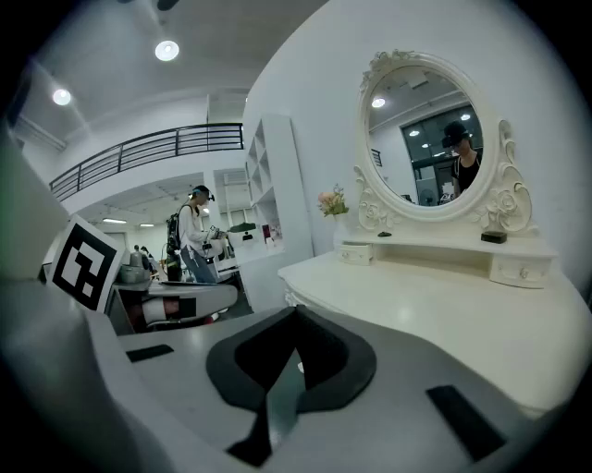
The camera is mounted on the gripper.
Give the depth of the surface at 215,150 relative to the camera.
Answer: The camera is separated from the surface at 215,150 by 97.8in.
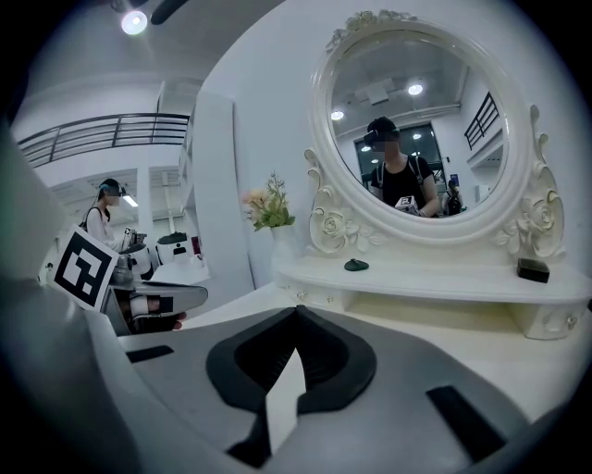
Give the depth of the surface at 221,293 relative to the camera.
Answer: The camera is separated from the surface at 221,293 by 27.0in.
